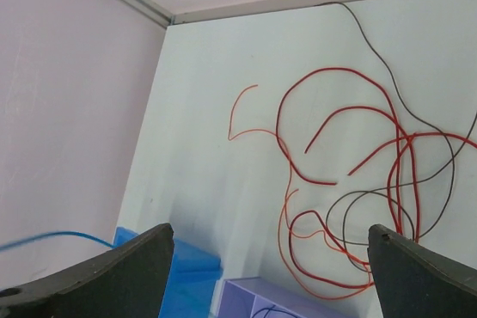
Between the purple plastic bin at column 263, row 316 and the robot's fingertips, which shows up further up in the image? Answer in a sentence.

In the image, the robot's fingertips appear further up.

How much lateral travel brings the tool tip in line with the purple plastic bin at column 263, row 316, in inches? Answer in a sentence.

Laterally, the purple plastic bin at column 263, row 316 lies away from the gripper tips by 0.4 inches left.

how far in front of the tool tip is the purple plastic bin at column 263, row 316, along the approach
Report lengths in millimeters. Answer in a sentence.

Measured along the approach axis, the fingertips are short of the purple plastic bin at column 263, row 316 by 87 millimeters.

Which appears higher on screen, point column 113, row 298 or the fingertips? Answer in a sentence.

In the image, the fingertips appear higher than point column 113, row 298.

